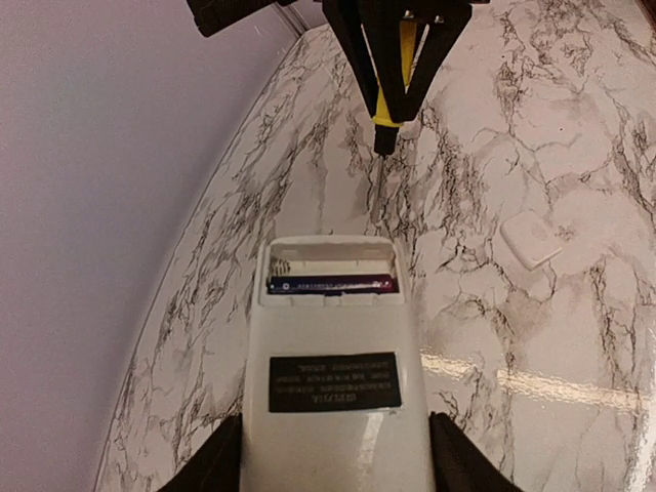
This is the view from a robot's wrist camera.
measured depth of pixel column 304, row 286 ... 114 millimetres
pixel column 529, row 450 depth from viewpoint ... 187 millimetres
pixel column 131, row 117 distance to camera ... 496 millimetres
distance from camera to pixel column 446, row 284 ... 281 millimetres
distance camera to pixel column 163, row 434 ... 382 millimetres
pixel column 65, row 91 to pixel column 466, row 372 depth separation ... 157 millimetres
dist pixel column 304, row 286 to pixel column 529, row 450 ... 204 millimetres
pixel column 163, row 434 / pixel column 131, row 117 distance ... 503 millimetres
